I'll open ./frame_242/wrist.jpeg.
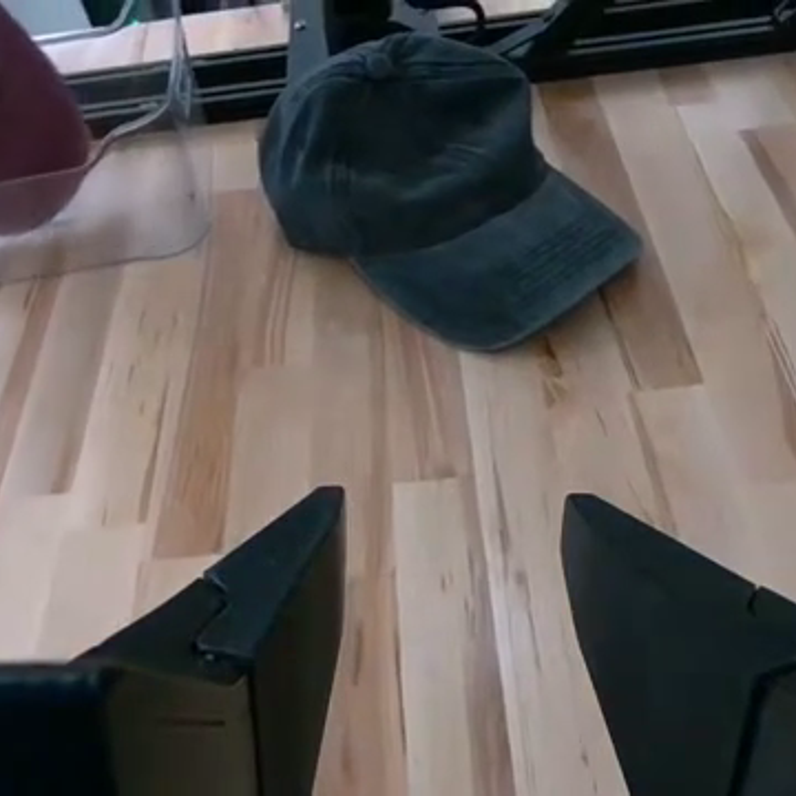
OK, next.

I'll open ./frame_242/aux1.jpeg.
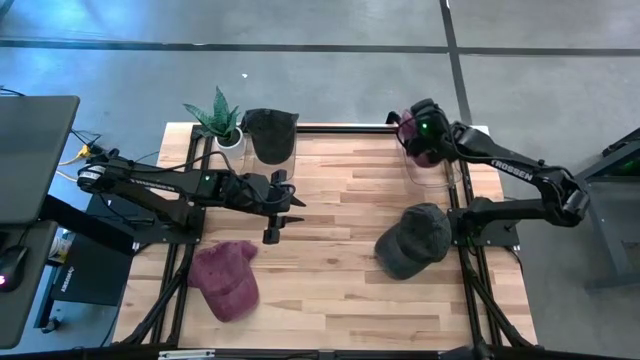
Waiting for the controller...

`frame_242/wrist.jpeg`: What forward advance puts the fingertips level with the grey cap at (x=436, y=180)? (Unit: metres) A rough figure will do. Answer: 0.36 m ahead.
